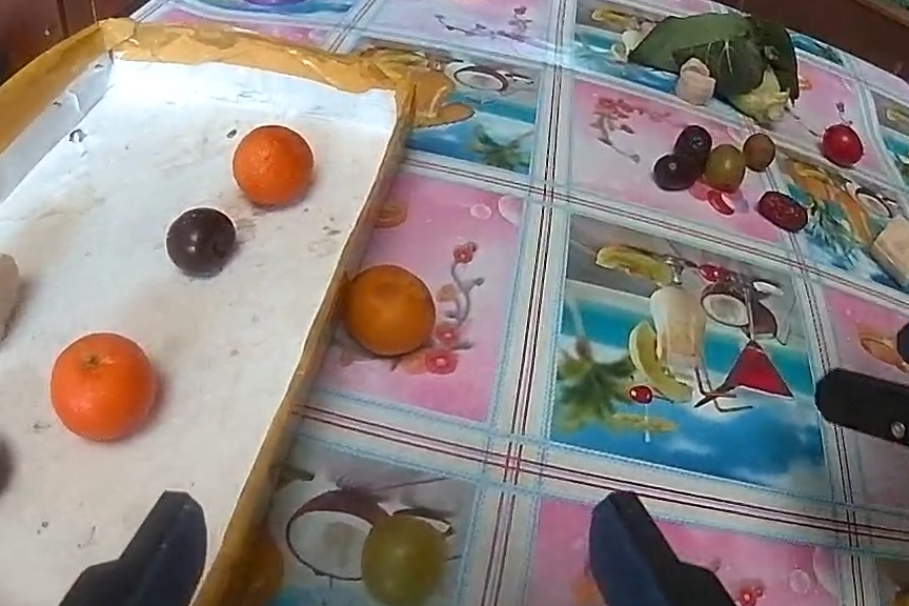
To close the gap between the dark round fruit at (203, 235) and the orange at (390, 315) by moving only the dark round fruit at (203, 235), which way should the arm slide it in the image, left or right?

right

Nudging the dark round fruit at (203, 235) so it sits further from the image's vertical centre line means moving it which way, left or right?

left

